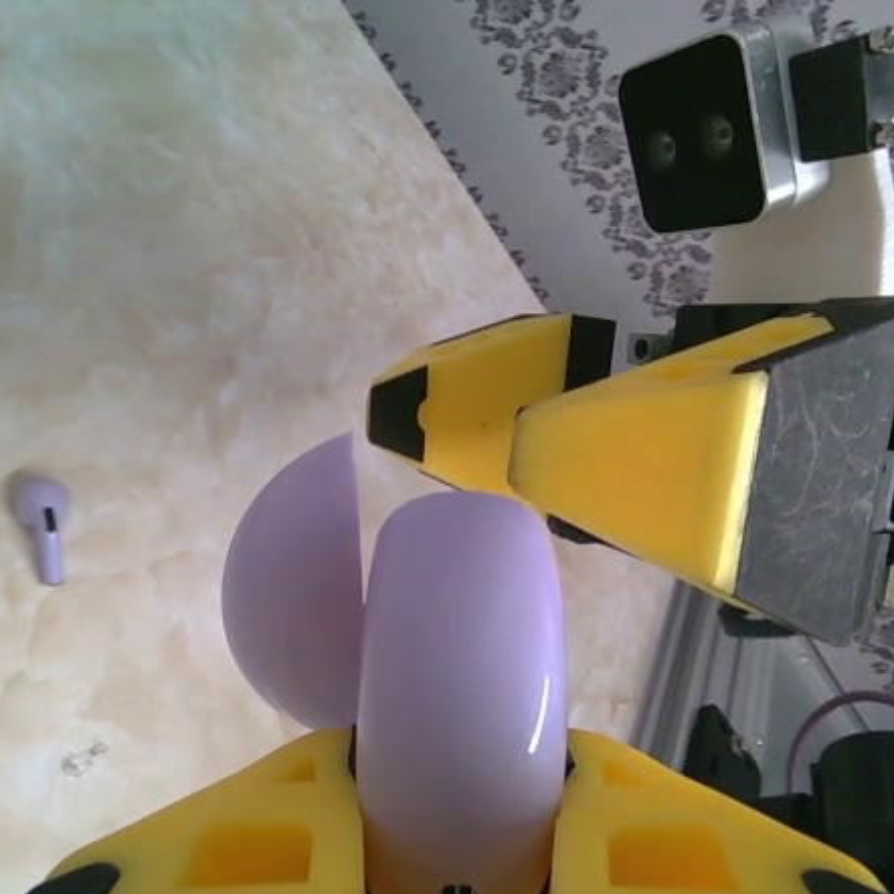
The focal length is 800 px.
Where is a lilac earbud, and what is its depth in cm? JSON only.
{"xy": [41, 500], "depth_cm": 24.0}
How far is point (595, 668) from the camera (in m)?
0.446
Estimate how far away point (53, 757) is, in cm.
22.5
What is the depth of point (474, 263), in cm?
51.6
